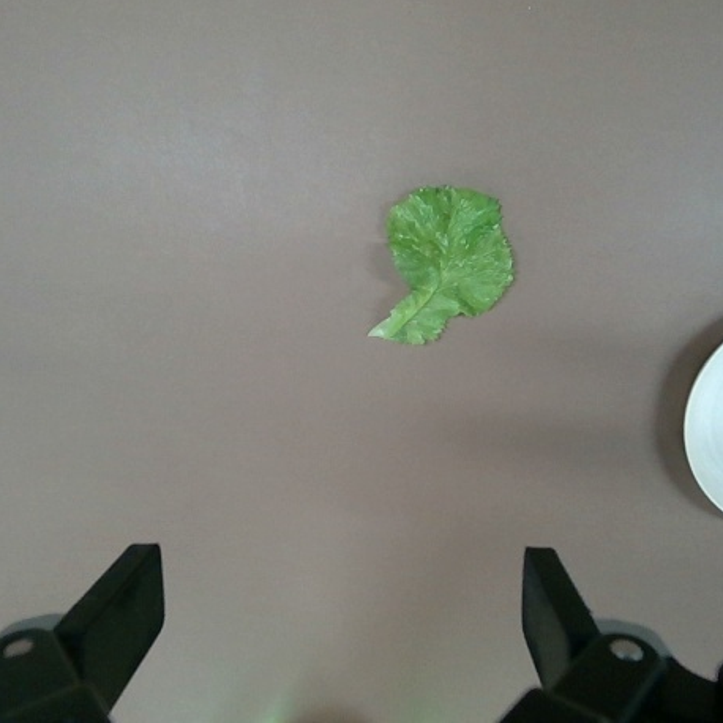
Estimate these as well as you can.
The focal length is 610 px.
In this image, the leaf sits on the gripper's right.
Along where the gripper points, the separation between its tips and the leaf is 16.8 inches.
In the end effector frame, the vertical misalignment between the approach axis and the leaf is 4.7 inches up.
